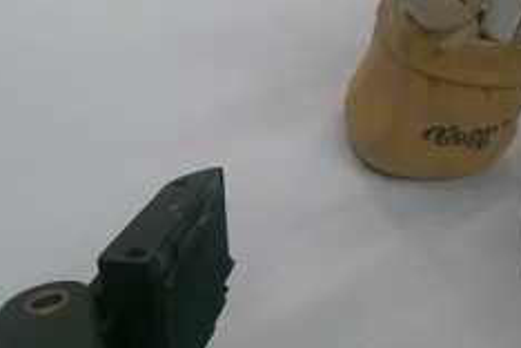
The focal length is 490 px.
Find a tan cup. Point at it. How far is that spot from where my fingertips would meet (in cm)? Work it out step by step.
Where the fingertips would meet: pixel (372, 202), depth ≈ 11.2 cm
Tan cup: pixel (435, 101), depth ≈ 20.0 cm
Ahead = object depth - fingertip depth = 20.0 - 11.2 = 8.8 cm
Right of the fingertips ≈ 3.4 cm
Down from the fingertips ≈ -4.0 cm
Distance = sqrt(ahead^2 + right^2 + down^2) = sqrt(8.8^2 + 3.4^2 + (-4.0)^2) = 10.2 cm
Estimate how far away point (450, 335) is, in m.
0.185
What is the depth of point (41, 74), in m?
0.249
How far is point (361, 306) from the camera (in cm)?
18.7
